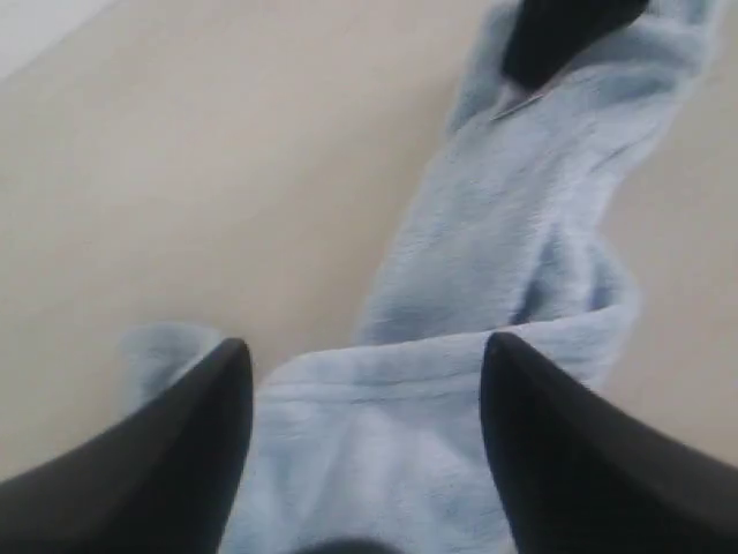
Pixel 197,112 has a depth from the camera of 15.6 in.
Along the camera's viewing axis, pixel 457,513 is 9.4 in out.
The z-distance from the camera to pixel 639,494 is 2.4 in.
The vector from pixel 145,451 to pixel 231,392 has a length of 1.2 in.
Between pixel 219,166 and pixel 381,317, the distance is 6.3 in.
